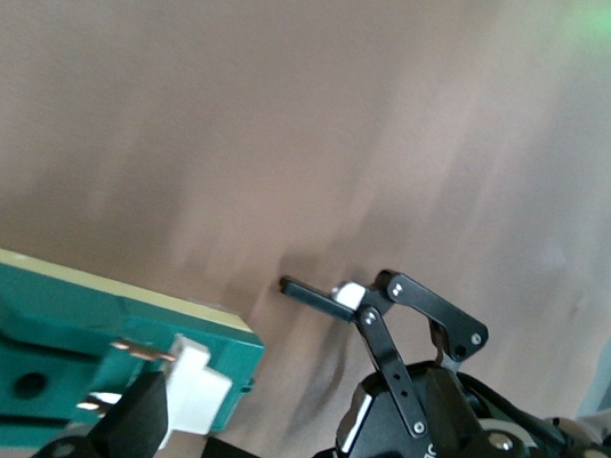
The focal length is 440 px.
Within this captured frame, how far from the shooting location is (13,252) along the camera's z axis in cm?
16.0

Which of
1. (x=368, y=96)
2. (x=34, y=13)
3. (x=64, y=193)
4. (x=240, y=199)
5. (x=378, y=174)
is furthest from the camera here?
(x=378, y=174)

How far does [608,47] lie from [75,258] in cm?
42.2

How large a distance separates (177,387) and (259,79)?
0.130 m

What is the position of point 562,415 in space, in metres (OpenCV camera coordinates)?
(0.335, 0.242, 0.562)

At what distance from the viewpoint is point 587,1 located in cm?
31.8

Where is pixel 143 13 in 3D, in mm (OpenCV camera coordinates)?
(-59, -79, 160)

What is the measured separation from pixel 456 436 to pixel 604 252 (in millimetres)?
474

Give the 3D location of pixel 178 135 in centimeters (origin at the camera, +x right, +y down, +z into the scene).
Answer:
(-5.1, -3.8, 18.1)

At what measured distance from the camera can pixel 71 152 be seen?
0.162m

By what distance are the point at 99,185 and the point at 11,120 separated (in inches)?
1.37

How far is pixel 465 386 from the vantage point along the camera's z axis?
22.4 centimetres

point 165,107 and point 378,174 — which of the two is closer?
point 165,107

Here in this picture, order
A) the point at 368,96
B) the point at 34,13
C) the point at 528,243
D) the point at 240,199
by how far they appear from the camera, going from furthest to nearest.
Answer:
the point at 528,243, the point at 368,96, the point at 240,199, the point at 34,13

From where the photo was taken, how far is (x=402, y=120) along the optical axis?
0.248 m

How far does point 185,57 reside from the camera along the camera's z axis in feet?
0.567

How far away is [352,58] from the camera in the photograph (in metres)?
0.216

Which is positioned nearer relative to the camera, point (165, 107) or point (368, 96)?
point (165, 107)

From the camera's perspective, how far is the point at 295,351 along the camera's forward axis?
255 millimetres

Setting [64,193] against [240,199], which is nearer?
[64,193]

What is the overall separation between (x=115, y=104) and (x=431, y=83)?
172 millimetres

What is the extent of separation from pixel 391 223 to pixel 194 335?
14.0 centimetres

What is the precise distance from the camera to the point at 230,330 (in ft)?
0.645
